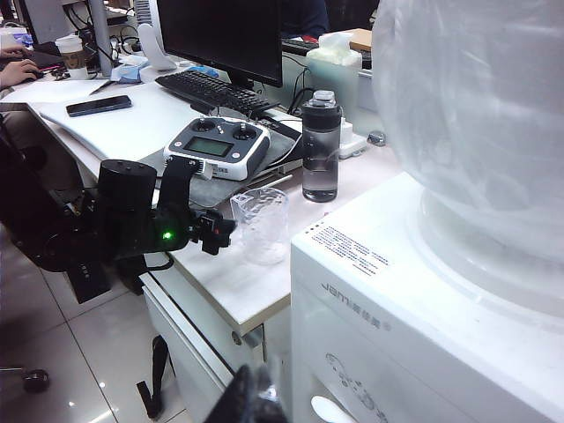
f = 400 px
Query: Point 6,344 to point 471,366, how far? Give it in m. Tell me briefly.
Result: Taking depth into account, point 6,344 and point 471,366 are 1.777 m apart.
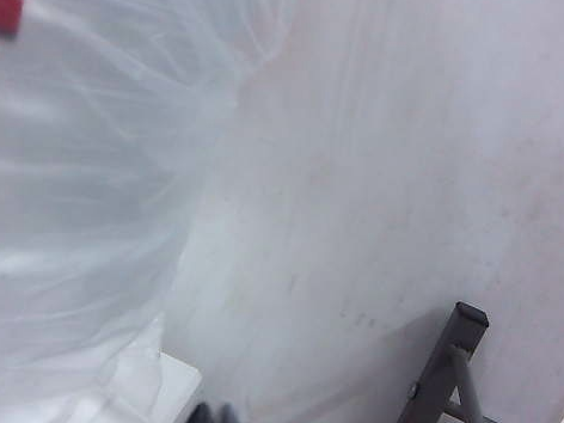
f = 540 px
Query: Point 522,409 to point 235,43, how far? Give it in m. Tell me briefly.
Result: Taking depth into account, point 522,409 and point 235,43 are 0.328 m apart.
